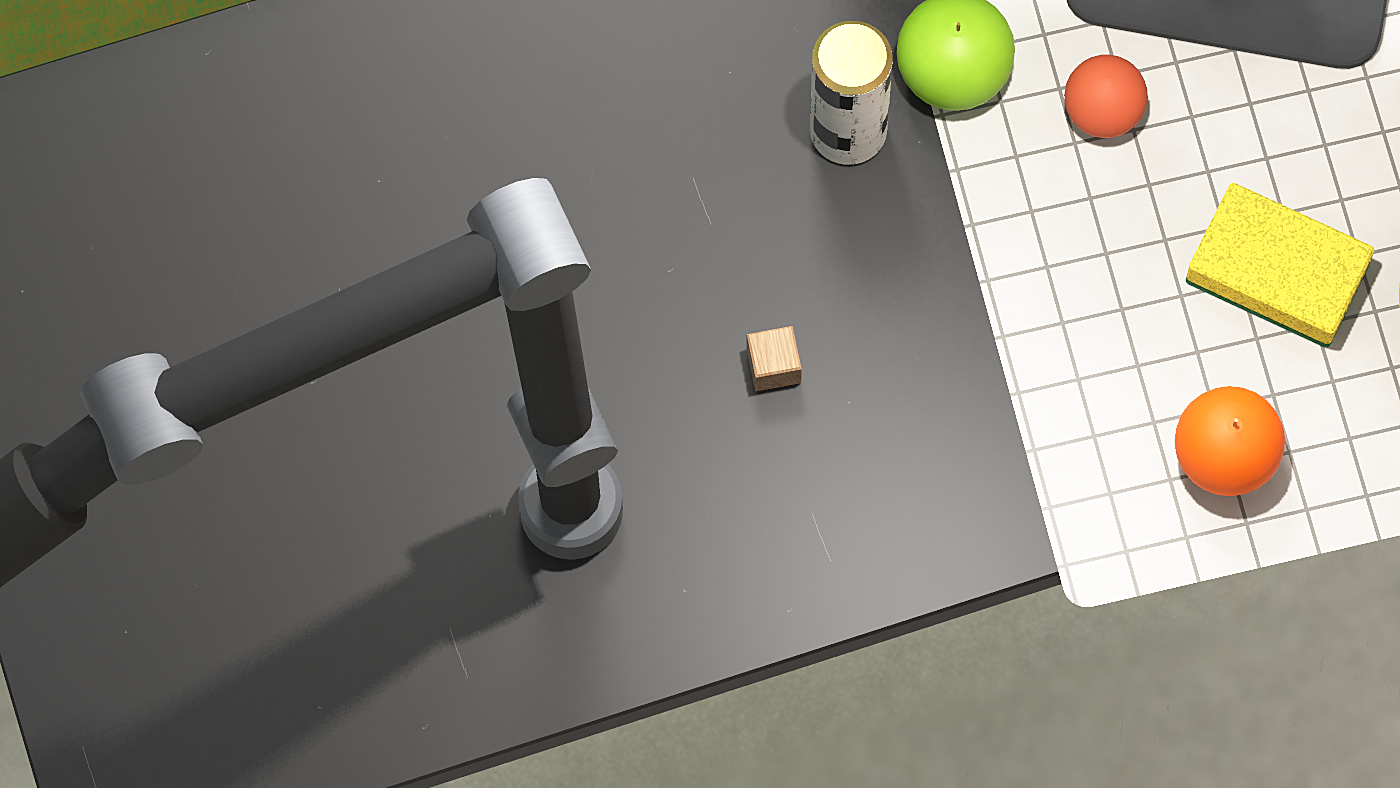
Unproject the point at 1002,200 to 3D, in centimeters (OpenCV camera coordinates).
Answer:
(20.7, -13.2, 327.8)

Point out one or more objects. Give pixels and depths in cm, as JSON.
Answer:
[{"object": "block", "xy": [774, 358], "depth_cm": 320.9}, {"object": "ball", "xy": [1105, 96], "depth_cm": 324.3}]

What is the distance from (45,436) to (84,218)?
158 millimetres

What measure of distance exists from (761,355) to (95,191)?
1.558ft

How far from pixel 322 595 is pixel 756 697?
86.1 centimetres

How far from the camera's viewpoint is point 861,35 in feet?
10.41

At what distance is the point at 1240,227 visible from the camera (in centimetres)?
323.6

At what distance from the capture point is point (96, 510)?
126.44 inches

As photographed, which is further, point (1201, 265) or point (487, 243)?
point (1201, 265)

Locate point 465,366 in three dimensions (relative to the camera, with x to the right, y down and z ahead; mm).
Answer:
(-158, -19, 3242)

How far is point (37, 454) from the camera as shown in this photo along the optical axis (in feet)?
9.05

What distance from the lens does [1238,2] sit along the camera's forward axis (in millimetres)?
3313

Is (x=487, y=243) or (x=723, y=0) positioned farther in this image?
(x=723, y=0)

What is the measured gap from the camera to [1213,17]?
3.31 meters

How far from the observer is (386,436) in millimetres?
3227

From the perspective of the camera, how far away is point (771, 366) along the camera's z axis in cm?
320.7

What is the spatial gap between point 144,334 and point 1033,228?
60.8cm
